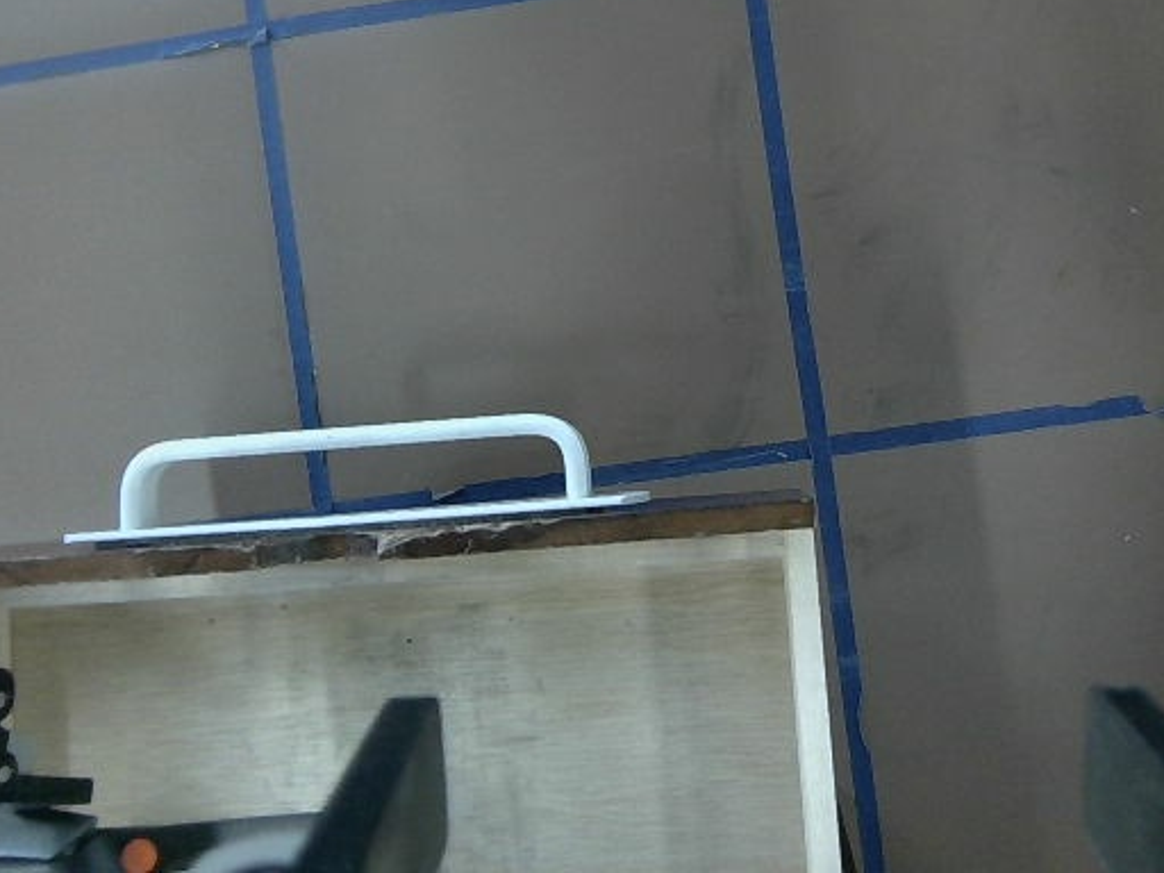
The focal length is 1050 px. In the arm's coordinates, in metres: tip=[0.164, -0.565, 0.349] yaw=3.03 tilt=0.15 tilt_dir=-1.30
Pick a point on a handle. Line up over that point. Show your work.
Handle: at (144, 469)
Spot straight below the gripper: (749, 533)
Offset right in the image ≈ -0.217 m
Offset up in the image ≈ 0.020 m
Image right, in the arm's axes = (cos(yaw), sin(yaw)) = (cos(3.03), sin(3.03)) = (-0.994, 0.111)
Image up, in the arm's axes = (-sin(yaw), cos(yaw)) = (-0.111, -0.994)
Move = offset right × image right + offset up × image up = -0.217 × (-0.994, 0.111) + 0.020 × (-0.111, -0.994) = (0.213, -0.044) m
Goal = tip + move = (0.164, -0.565) + (0.213, -0.044) = (0.377, -0.609) m
Length of the move = √(0.213² + (-0.044)²) = 0.217 m
Lined up already (within 0.02 m)? 0.217 ≥ 0.02, so no
